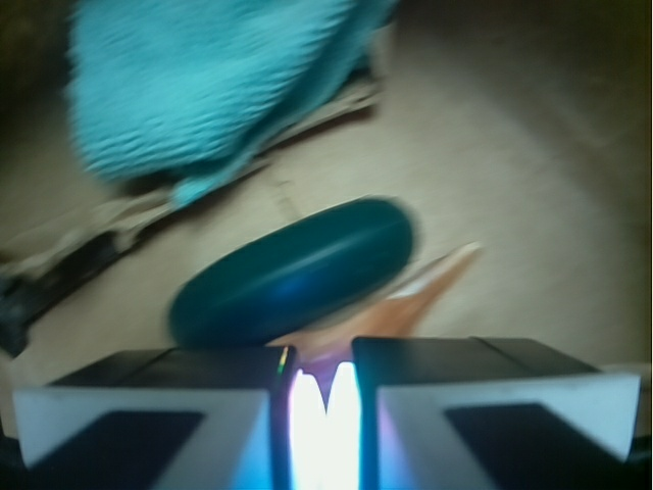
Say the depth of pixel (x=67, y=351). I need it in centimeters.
9.9 centimeters
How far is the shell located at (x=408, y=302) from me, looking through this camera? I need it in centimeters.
9.8 centimeters
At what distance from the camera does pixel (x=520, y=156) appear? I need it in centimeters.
10.4 centimeters
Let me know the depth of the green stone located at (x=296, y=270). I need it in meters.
0.083 meters
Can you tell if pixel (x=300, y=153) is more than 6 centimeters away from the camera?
Yes
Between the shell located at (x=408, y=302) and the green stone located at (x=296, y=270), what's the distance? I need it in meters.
0.037 meters
